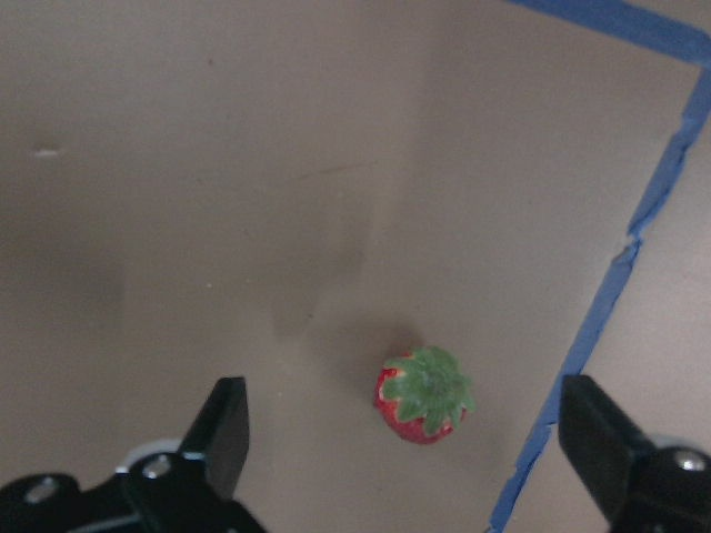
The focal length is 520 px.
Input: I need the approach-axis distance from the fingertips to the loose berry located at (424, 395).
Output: 5 mm
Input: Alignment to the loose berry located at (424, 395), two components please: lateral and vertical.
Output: right 8 mm; down 4 mm
